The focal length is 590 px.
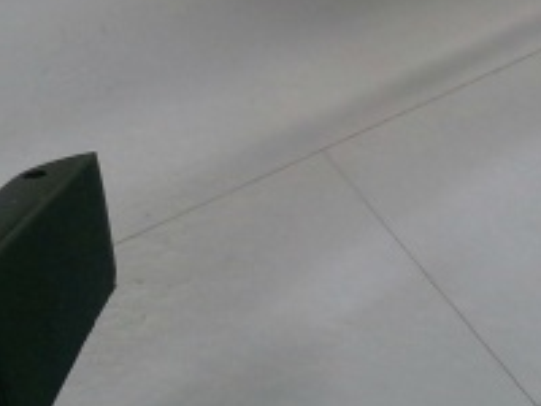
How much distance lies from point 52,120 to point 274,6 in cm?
8.9

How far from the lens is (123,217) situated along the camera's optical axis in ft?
0.53

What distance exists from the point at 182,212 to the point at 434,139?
8.1 cm

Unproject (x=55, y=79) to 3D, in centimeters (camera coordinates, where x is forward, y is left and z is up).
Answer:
(19.4, 6.8, 3.9)

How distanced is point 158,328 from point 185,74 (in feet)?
0.29

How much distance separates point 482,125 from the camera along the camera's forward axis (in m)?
0.19

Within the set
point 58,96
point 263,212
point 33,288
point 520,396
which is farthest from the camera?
point 58,96

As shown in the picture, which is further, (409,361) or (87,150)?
(87,150)

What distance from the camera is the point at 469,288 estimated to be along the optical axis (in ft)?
0.50

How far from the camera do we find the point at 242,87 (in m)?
0.19

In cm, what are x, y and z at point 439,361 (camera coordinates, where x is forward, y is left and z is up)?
(14.0, -4.2, -3.9)

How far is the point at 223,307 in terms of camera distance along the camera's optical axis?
0.483ft

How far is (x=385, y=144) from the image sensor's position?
180 millimetres

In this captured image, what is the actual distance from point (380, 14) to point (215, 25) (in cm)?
6.0

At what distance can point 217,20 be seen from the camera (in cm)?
21.3

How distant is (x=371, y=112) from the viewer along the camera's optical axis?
0.617 ft

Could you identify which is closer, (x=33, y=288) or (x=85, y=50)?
(x=33, y=288)

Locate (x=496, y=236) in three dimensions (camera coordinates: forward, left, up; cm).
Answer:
(16.2, -6.4, -1.0)

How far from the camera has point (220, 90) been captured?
192 mm

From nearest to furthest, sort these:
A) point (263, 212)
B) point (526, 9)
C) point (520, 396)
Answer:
point (520, 396) → point (263, 212) → point (526, 9)

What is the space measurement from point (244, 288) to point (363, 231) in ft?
0.12

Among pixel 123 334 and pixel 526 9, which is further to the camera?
pixel 526 9
